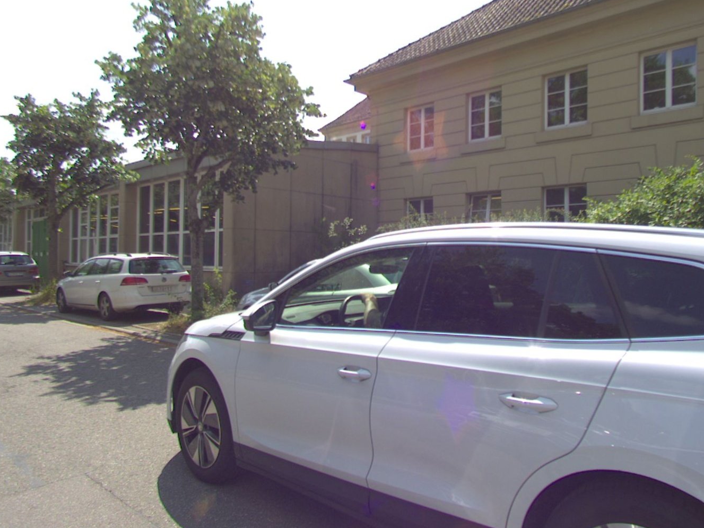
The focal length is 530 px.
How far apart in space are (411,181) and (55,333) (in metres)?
11.6

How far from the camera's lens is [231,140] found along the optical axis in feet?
32.7

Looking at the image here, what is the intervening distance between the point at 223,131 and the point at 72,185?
9.72m

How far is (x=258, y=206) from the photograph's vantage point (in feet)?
51.7

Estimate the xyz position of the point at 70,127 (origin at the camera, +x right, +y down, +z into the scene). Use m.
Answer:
(-8.19, -3.89, 15.76)

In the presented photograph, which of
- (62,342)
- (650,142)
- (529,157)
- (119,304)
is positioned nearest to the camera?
(62,342)

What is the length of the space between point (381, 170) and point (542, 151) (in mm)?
6240

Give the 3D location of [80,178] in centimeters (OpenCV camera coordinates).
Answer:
(-859, -265, 1719)

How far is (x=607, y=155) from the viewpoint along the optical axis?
1344 cm

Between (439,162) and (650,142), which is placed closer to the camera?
(650,142)

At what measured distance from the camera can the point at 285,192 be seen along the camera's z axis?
53.9ft

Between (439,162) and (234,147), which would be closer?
(234,147)

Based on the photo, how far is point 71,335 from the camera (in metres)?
10.4

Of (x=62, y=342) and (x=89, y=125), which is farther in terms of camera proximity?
(x=89, y=125)

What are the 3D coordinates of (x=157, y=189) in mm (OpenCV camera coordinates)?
(-7853, -2949, 21826)

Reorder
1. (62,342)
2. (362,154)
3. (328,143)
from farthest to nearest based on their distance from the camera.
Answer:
(362,154) > (328,143) > (62,342)

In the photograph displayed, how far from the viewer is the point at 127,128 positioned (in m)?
10.8

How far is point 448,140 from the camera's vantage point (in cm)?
1702

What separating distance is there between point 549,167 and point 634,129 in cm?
238

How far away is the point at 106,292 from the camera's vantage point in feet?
39.0

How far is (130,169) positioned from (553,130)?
1504 cm

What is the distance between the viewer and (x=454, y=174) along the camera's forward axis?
1688 cm

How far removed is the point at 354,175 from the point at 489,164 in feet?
15.9
